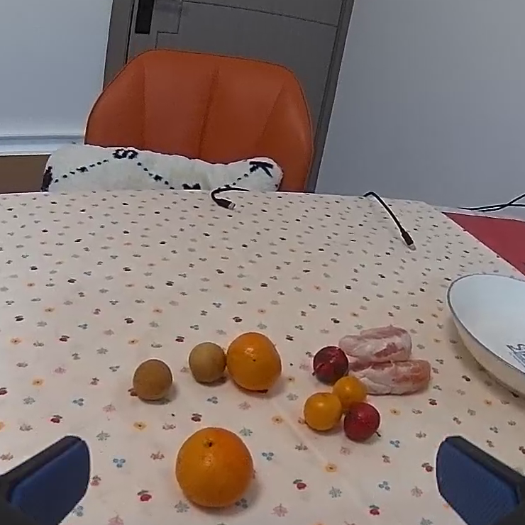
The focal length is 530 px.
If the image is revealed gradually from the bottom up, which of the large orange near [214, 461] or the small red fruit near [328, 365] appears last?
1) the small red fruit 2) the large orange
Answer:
1
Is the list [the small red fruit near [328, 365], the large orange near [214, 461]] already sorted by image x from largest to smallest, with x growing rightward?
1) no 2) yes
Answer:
2
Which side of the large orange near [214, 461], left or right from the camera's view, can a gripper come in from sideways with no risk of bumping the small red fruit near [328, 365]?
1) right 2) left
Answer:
2
